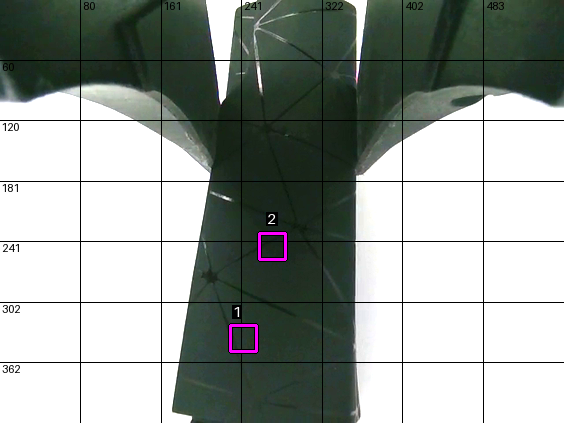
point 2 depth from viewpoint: 12 cm.
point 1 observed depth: 11 cm.
